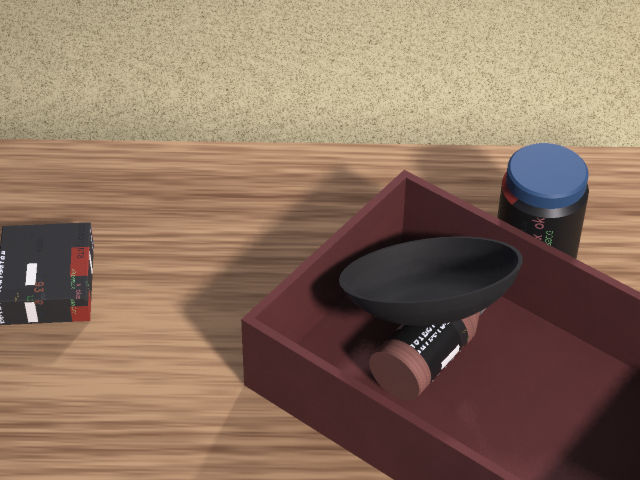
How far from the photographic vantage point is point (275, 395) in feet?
3.617

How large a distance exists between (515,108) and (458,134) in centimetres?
11.3

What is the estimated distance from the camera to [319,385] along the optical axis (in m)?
1.055

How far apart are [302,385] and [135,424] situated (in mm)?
130

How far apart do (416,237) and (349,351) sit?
0.123 m

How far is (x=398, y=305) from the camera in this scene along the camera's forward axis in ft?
3.393

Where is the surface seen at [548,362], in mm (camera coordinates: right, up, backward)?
(174, -93, -1138)

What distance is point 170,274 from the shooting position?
3.945 feet

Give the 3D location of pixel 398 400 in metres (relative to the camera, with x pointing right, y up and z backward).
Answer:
(0.058, -0.119, -1.111)

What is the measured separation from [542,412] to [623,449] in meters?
0.064

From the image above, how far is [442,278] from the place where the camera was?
113.7cm

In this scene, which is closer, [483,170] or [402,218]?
[402,218]

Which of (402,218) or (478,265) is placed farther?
(402,218)

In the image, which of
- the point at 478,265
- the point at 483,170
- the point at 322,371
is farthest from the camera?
the point at 483,170

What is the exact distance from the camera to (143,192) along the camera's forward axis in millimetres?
1269

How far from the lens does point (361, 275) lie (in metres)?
1.124

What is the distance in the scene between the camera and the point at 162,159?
1298 millimetres
